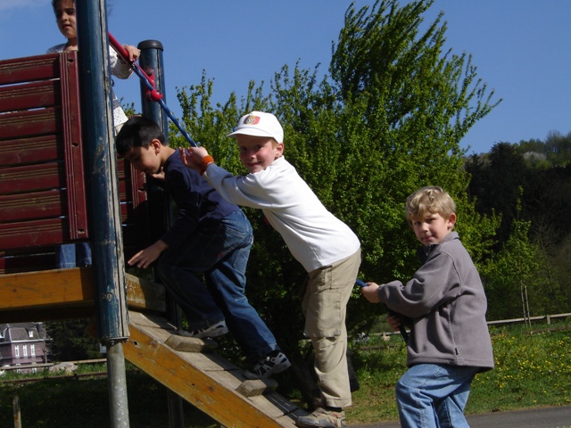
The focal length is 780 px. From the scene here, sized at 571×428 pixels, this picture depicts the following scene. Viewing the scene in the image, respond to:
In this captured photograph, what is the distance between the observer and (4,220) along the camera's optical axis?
4.10 meters

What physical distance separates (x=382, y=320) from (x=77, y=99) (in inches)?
1545

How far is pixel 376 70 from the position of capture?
92.2ft

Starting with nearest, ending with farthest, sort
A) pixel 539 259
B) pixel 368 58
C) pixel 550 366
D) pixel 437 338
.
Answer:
1. pixel 437 338
2. pixel 550 366
3. pixel 368 58
4. pixel 539 259

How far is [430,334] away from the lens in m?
3.86

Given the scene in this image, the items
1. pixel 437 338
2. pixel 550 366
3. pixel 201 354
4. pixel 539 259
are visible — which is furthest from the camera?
pixel 539 259

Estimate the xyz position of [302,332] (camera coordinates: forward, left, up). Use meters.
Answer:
(21.75, -0.46, -3.30)

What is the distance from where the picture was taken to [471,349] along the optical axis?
12.4 feet

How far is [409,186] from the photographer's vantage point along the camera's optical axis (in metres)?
22.1

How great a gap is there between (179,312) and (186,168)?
112 cm

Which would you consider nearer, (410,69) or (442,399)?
(442,399)

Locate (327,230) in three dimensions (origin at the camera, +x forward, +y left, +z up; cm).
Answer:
(435, -24, -9)

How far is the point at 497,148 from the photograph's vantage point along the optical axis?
70125 millimetres

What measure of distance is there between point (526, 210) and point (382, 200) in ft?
154

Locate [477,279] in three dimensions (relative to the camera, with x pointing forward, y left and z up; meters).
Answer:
(3.94, -0.97, -0.33)

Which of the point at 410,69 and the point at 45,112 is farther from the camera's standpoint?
the point at 410,69

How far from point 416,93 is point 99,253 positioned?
22715 millimetres

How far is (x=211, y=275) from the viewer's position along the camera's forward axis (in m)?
4.89

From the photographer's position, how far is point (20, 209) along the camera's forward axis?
410 cm

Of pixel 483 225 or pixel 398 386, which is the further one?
pixel 483 225

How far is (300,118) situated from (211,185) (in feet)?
69.3

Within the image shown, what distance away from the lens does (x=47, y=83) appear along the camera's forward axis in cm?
412

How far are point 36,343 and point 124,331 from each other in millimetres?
77647
